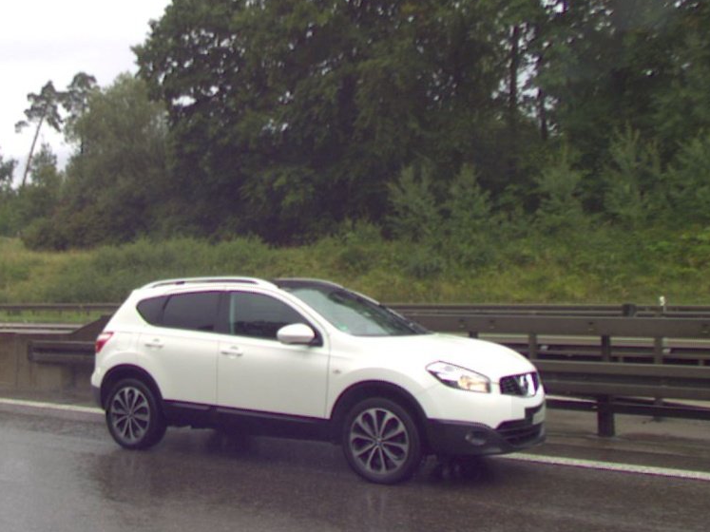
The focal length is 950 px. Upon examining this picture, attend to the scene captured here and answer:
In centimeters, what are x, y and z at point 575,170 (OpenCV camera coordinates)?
(987, -432, 4738)

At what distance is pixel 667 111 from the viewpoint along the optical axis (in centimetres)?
4467

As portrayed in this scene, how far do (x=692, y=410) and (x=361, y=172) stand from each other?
3966 centimetres

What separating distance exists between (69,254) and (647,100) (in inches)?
1457

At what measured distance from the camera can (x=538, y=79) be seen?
1825 inches

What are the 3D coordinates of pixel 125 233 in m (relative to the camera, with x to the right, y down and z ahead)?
(-15.20, -2.17, 61.82)

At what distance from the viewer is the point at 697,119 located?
43.7 meters

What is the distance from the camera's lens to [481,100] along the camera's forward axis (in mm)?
49087

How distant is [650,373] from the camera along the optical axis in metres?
9.71

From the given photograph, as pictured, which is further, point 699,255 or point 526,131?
point 526,131

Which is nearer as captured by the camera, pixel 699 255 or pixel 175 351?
pixel 175 351

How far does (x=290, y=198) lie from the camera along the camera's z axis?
164ft

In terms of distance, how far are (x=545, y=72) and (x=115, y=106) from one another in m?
32.4

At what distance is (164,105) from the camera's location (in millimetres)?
57013

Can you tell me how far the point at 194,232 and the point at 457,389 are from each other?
52029 millimetres

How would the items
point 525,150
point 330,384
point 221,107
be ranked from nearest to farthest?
point 330,384 → point 525,150 → point 221,107

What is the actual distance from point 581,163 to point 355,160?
1061cm

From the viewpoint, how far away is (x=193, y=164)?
57.1 meters

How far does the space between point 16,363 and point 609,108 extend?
3850 cm

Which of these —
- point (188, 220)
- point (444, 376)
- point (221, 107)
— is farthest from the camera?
point (188, 220)

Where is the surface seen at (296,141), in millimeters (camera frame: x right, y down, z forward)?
(-3144, -6271, 49698)

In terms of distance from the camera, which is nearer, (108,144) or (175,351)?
(175,351)

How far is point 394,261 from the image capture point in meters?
41.5
